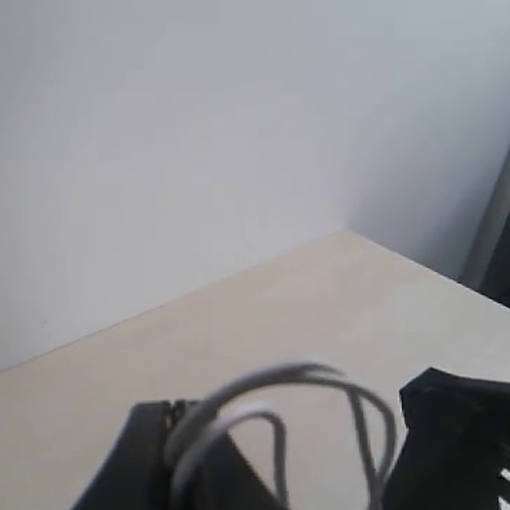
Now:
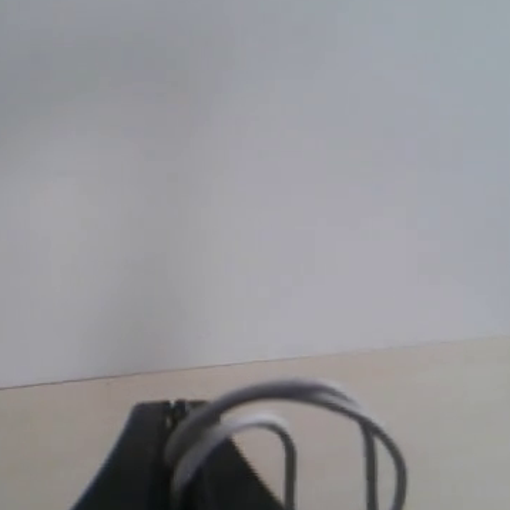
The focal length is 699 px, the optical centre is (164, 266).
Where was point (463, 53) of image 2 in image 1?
out of view
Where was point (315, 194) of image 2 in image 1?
[107, 157]
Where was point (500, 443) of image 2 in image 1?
[337, 337]
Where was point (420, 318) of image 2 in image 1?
[245, 244]
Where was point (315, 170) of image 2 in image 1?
[99, 134]
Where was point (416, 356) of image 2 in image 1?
[251, 280]
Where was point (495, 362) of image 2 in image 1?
[320, 265]
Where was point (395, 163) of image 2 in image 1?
[174, 108]
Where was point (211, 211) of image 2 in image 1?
[6, 200]
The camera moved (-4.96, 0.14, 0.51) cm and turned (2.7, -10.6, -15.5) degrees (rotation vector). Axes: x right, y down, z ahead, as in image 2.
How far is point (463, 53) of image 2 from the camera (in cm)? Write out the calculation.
Same point in image 1: out of view, so can't triangulate
Depth ≈ 62.5 cm
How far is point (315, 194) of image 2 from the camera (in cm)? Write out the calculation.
Same point in image 1: (107, 157)
Lens distortion: small
Corrected for the turn = (107, 157) rotated by (-2.7, 10.6, 15.5) degrees = (262, 196)
Shift in x = 262 - 315 = -53 px
Pixels from centre = 262 - 164 = 98 px
Depth = (focal length * move right - pixels from centre * move ahead) / shift = (699 * (-4.96) - 98 * 0.51) / (-53) = (-3467.04 - 49.98) / (-53) = -3517.02 / (-53) = 66.4 cm
